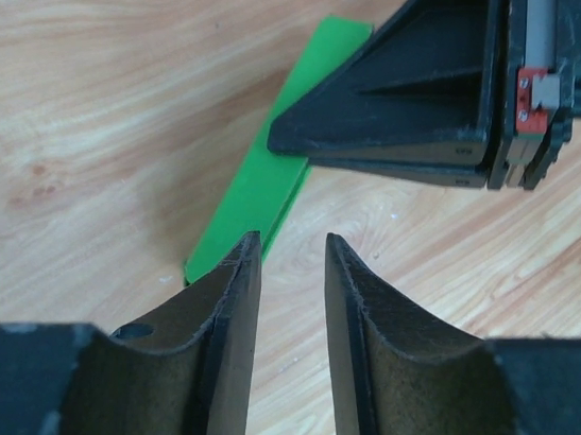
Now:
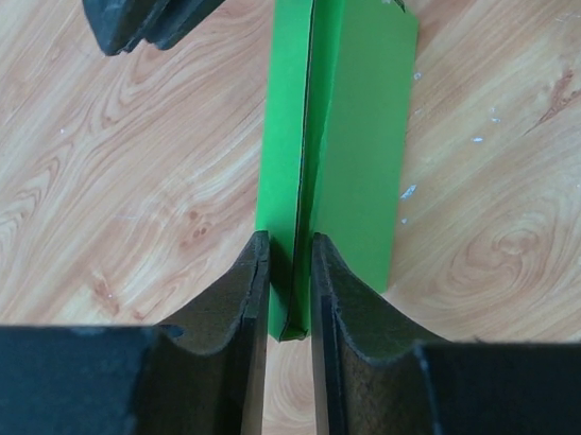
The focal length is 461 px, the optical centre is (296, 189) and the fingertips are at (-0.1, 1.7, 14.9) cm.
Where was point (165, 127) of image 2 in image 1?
[14, 58]
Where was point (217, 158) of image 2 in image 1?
[88, 115]
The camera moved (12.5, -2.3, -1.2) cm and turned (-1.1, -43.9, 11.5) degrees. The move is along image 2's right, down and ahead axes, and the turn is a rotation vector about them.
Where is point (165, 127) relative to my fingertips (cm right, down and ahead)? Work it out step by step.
Same point in image 1: (14, 58)
Lens distortion: small
Without the rotation = (14, 58) rotated by (1.1, 43.9, -11.5) degrees = (377, 84)
Parallax in x = 377 − 165 = 212 px
Pixels from centre = 377 − 296 = 81 px
Depth = (focal length × move right − pixels from centre × move ahead) ÷ parallax = (461 × 12.5 − 81 × (-1.2)) ÷ 212 = (5762.5 − (-97.2)) ÷ 212 = 5859.7 ÷ 212 = 27.6 cm
Right of the camera = (x − centre x) × depth ÷ focal length = (165 − 296) × 27.6 ÷ 461 = -7.8 cm
Down from the camera = (y − centre y) × depth ÷ focal length = (127 − 189) × 27.6 ÷ 461 = -3.7 cm
Offset = (right, down, depth) − fingertips = (-7.8, -3.7, 27.6) − (-0.1, 1.7, 14.9) = (-7.7, -5.4, 12.7) cm
If I closed now, would that point be between the fingertips? no
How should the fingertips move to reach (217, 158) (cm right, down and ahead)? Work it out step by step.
Same point in image 1: (88, 115)
Lens distortion: small
Without the rotation = (88, 115) rotated by (1.1, 43.9, -11.5) degrees = (446, 114)
Parallax in x = 446 − 217 = 229 px
Pixels from centre = 446 − 296 = 150 px
Depth = (focal length × move right − pixels from centre × move ahead) ÷ parallax = (461 × 12.5 − 150 × (-1.2)) ÷ 229 = (5762.5 − (-180)) ÷ 229 = 5942.5 ÷ 229 = 25.9 cm
Right of the camera = (x − centre x) × depth ÷ focal length = (217 − 296) × 25.9 ÷ 461 = -4.4 cm
Down from the camera = (y − centre y) × depth ÷ focal length = (158 − 189) × 25.9 ÷ 461 = -1.7 cm
Offset = (right, down, depth) − fingertips = (-4.4, -1.7, 25.9) − (-0.1, 1.7, 14.9) = (-4.3, -3.4, 11.0) cm
If I closed now, would that point be between the fingertips? no
